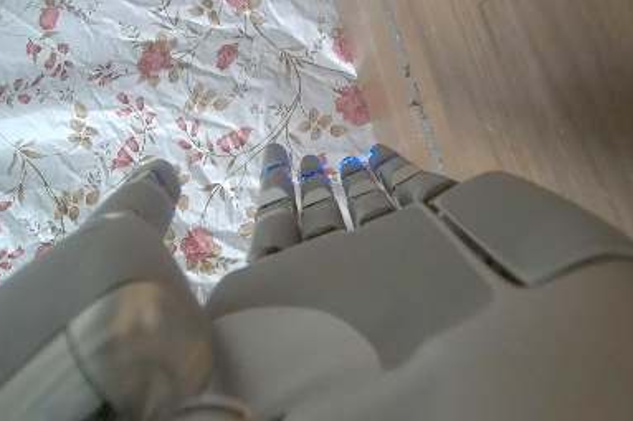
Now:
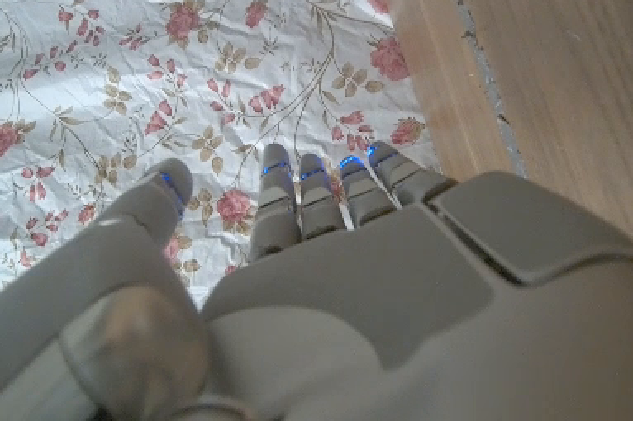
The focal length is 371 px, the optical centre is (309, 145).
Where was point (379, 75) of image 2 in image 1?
[342, 120]
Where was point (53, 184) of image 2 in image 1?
[9, 219]
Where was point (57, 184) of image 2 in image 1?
[13, 219]
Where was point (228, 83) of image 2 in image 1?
[197, 122]
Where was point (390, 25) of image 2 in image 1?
[354, 74]
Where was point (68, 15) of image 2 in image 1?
[36, 48]
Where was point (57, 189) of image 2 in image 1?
[13, 224]
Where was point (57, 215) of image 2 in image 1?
[11, 252]
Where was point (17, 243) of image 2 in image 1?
out of view
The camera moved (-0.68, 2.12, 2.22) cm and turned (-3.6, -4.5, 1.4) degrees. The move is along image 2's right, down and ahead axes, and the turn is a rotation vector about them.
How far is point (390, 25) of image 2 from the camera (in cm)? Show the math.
Match in image 1: (354, 74)
Lens distortion: small, but non-square pixels can throw off triangulation
Depth ≈ 53.8 cm
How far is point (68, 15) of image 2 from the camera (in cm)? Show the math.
Match in image 1: (36, 48)
Lens distortion: small, but non-square pixels can throw off triangulation
Depth ≈ 61.3 cm
